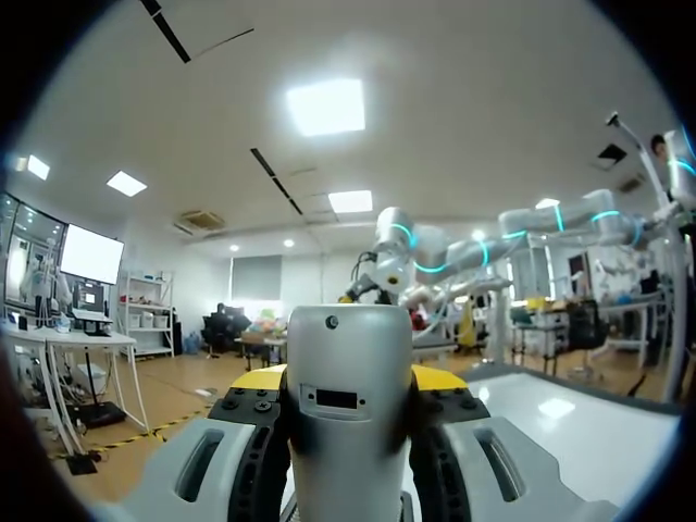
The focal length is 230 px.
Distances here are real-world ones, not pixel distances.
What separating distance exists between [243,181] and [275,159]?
647 millimetres

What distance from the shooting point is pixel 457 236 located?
14.880ft

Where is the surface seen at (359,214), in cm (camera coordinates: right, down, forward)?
(10.3, -92.5, 385.7)

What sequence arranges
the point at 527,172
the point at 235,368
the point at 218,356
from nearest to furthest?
the point at 527,172, the point at 235,368, the point at 218,356

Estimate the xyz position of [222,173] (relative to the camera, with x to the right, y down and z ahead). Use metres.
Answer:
(-1.611, -1.177, 2.332)

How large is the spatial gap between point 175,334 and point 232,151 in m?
3.882

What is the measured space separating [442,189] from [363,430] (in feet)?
11.216

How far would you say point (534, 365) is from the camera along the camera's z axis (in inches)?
89.50

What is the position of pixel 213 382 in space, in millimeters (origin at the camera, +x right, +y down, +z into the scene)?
(-1888, 1532, 2426)

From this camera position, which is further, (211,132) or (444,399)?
(211,132)

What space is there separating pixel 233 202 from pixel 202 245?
2106mm

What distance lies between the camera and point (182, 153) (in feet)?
5.876

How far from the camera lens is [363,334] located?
0.078m

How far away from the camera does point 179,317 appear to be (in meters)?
3.920

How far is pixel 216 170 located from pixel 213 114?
917 millimetres

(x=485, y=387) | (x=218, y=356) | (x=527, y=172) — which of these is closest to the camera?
(x=485, y=387)

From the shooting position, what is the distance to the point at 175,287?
12.830 feet

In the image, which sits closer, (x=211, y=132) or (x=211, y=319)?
(x=211, y=132)

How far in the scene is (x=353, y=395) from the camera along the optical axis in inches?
2.93

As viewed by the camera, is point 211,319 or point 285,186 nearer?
point 285,186

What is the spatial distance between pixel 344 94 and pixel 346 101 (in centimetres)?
8.4

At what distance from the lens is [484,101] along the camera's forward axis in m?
1.382

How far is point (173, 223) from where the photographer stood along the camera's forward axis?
3.393 meters
